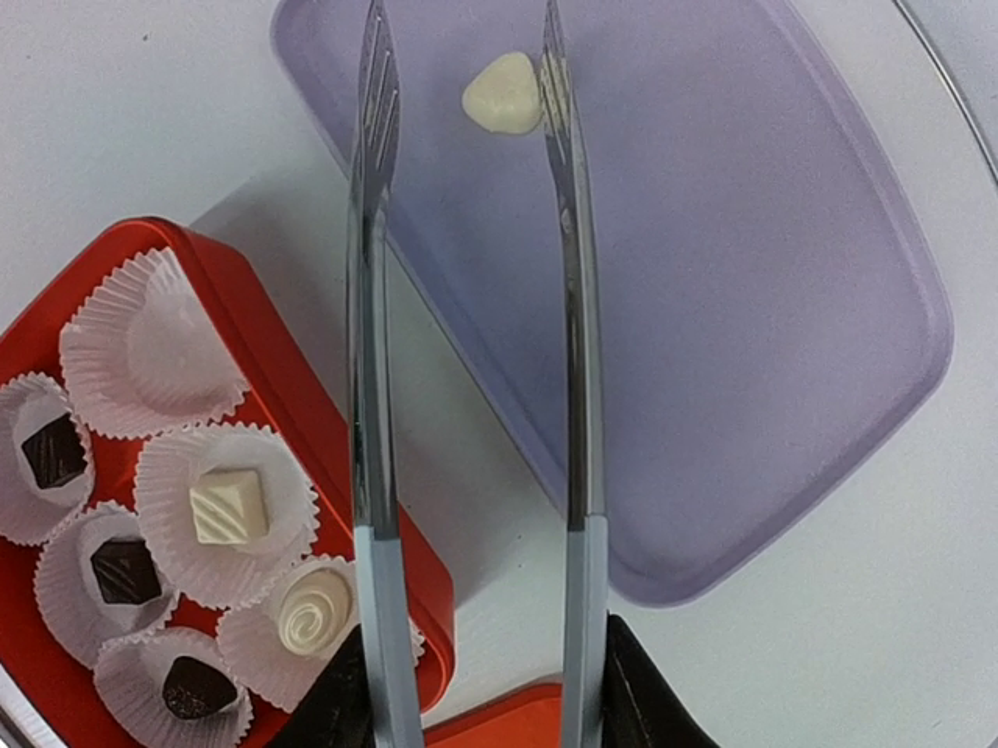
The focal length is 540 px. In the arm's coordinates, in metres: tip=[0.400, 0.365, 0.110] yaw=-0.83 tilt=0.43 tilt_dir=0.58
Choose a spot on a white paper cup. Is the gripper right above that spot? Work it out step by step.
White paper cup: pixel (33, 398)
Going straight down, the gripper lands at: (464, 499)
Error right in the image: about -0.194 m
Error up in the image: about 0.042 m
Image right, in the arm's axes = (cos(yaw), sin(yaw)) = (cos(-0.83), sin(-0.83)) = (0.675, -0.738)
Image up, in the arm's axes = (-sin(yaw), cos(yaw)) = (0.738, 0.675)
Move = error right * image right + error up * image up = -0.194 * (0.675, -0.738) + 0.042 * (0.738, 0.675) = (-0.100, 0.172) m
Target = tip + move = (0.400, 0.365) + (-0.100, 0.172) = (0.300, 0.537) m
Length of the move = sqrt((-0.100)^2 + 0.172^2) = 0.199 m
Lined up (within 0.02 m)? 0.199 >= 0.02, so no
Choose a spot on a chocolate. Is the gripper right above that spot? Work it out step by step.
Chocolate: pixel (198, 692)
Going straight down, the gripper lands at: (464, 499)
Error right in the image: about -0.124 m
Error up in the image: about -0.093 m
Image right, in the arm's axes = (cos(yaw), sin(yaw)) = (cos(-0.83), sin(-0.83)) = (0.675, -0.738)
Image up, in the arm's axes = (-sin(yaw), cos(yaw)) = (0.738, 0.675)
Move = error right * image right + error up * image up = -0.124 * (0.675, -0.738) + (-0.093) * (0.738, 0.675) = (-0.152, 0.029) m
Target = tip + move = (0.400, 0.365) + (-0.152, 0.029) = (0.248, 0.394) m
Length of the move = sqrt((-0.152)^2 + 0.029^2) = 0.155 m
Lined up (within 0.02 m)? 0.155 >= 0.02, so no
